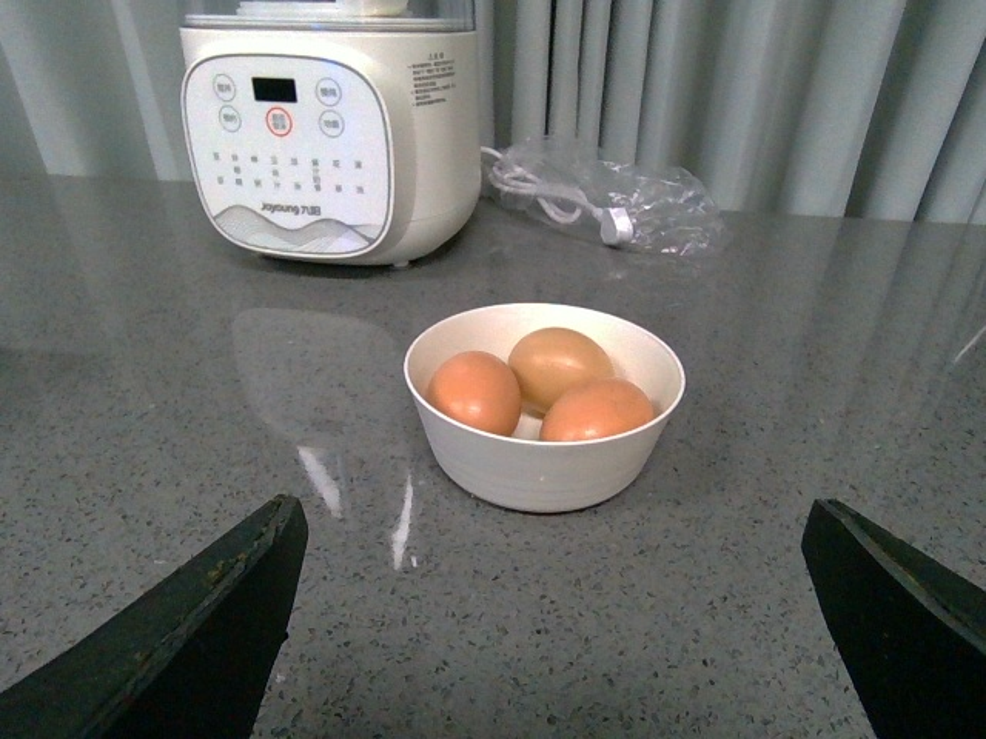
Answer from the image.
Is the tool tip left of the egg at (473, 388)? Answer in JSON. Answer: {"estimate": false}
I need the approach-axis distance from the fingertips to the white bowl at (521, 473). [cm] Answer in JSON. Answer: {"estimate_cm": 10}
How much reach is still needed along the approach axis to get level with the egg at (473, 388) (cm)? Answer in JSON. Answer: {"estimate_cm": 15}
